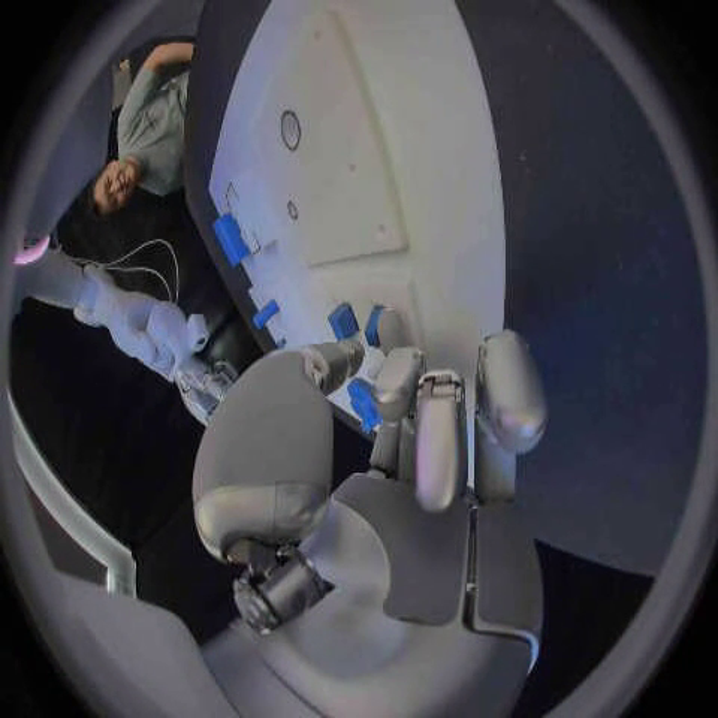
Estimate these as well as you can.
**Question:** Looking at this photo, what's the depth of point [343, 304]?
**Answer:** Around 161 millimeters.

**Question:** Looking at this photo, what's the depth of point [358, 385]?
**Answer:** Around 235 millimeters.

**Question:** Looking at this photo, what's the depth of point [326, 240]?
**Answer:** Around 133 millimeters.

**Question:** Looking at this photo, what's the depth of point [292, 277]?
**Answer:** Around 210 millimeters.

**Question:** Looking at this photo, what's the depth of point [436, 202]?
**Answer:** Around 82 millimeters.

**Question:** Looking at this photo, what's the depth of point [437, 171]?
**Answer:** Around 73 millimeters.

